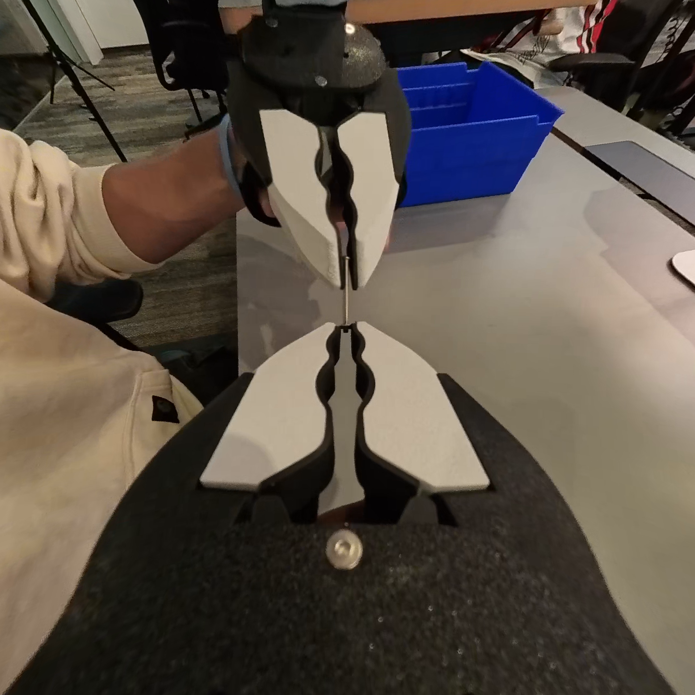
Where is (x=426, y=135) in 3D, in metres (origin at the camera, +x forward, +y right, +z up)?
(0.335, 0.090, 0.244)

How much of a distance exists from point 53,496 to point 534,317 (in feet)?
1.50

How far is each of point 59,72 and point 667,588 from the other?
5214 mm

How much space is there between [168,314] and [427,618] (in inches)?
58.37

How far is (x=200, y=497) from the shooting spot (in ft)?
0.20

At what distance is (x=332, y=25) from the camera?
154 millimetres

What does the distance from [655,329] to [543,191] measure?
0.851ft

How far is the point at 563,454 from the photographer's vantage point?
23.5 centimetres

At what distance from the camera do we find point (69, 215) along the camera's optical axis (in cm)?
29.1

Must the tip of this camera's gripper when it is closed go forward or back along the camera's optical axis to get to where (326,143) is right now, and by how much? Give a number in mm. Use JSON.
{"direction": "forward", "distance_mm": 25}

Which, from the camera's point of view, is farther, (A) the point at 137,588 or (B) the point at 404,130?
(B) the point at 404,130

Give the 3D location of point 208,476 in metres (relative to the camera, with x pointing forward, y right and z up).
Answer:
(0.064, -0.031, -0.028)

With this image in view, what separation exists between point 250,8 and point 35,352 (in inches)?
25.07

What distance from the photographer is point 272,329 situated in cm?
30.9

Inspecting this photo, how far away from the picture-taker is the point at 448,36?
0.61 m

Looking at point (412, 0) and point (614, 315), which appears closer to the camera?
point (614, 315)

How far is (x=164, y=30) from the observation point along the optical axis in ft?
4.76

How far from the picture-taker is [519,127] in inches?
13.72

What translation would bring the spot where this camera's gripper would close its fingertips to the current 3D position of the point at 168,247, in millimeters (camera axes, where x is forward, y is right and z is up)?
(176, -195, 100)

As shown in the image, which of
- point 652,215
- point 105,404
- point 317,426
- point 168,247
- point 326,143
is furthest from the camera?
point 652,215

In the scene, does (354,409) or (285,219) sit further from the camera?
(354,409)

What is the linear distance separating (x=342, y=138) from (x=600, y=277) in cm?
35.8

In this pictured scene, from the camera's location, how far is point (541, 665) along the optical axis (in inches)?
1.50

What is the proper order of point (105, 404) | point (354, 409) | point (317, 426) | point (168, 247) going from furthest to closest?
point (168, 247) > point (105, 404) > point (354, 409) > point (317, 426)

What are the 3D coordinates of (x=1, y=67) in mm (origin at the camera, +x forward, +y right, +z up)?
(2686, -3189, 2579)

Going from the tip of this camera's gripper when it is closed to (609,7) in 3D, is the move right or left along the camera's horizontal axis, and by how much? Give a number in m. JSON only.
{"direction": "right", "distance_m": 0.804}

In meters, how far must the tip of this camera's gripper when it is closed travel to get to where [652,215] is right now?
0.53
